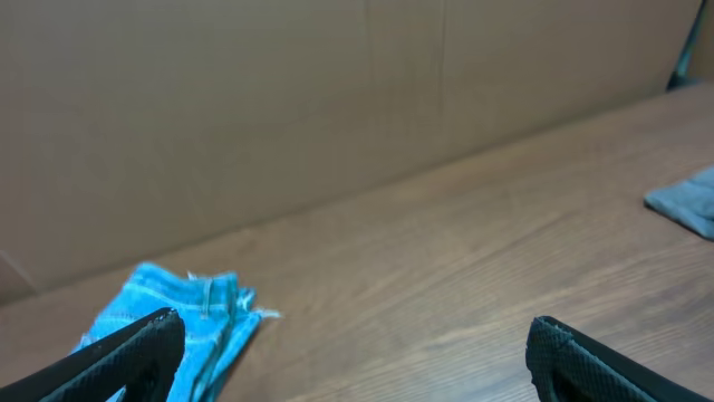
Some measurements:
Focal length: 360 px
required lateral move for the denim seen at x=212, y=303: Left
